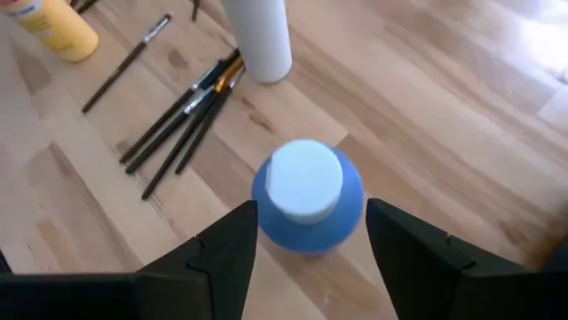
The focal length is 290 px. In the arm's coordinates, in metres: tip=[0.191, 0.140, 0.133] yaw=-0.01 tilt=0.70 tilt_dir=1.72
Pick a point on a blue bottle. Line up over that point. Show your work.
Blue bottle: at (306, 199)
Spot straight below the gripper: (318, 208)
Offset right in the image ≈ -0.003 m
Offset up in the image ≈ 0.001 m
Image right, in the arm's axes = (cos(yaw), sin(yaw)) = (cos(-0.01), sin(-0.01)) = (1.000, -0.010)
Image up, in the arm's axes = (-sin(yaw), cos(yaw)) = (0.010, 1.000)
Move = offset right * image right + offset up * image up = -0.003 * (1.000, -0.010) + 0.001 * (0.010, 1.000) = (-0.003, 0.001) m
Target = tip + move = (0.191, 0.140) + (-0.003, 0.001) = (0.188, 0.141) m
Length of the move = sqrt((-0.003)^2 + 0.001^2) = 0.003 m
Already lined up (within 0.02 m)? 0.003 < 0.02, so yes
